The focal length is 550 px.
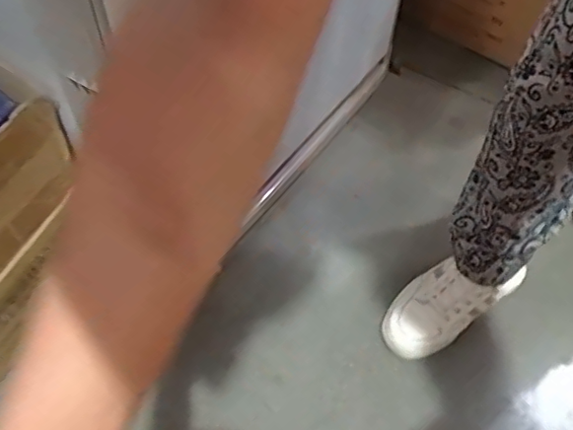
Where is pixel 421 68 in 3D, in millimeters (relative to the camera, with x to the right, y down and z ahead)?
(248, -270, 1017)

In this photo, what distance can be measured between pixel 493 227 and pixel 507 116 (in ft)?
0.557

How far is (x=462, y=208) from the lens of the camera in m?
0.756

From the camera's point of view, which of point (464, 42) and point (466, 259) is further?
point (464, 42)

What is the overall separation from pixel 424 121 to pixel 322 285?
400 mm

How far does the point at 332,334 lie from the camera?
0.755 m

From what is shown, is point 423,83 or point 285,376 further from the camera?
point 423,83

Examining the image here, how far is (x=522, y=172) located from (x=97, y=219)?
0.507 m

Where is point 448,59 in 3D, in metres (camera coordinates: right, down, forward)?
(0.297, -0.286, 1.018)

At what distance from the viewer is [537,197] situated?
2.030 feet

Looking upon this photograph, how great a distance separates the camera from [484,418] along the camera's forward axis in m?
0.701

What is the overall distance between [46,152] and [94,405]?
458 mm

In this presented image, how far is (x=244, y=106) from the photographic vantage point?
0.241 meters

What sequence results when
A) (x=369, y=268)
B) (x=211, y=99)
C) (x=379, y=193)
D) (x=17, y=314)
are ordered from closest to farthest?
(x=211, y=99) < (x=17, y=314) < (x=369, y=268) < (x=379, y=193)

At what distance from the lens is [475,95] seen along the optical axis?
1007mm

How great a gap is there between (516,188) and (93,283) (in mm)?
529

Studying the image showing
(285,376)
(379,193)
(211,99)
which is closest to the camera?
(211,99)

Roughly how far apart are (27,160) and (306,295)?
1.344 ft

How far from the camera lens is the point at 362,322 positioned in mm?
766

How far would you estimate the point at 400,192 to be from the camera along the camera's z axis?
3.157ft

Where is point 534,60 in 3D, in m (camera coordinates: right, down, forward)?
(0.231, -0.144, 0.520)

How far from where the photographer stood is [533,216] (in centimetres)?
65.0

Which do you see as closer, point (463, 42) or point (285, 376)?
point (285, 376)
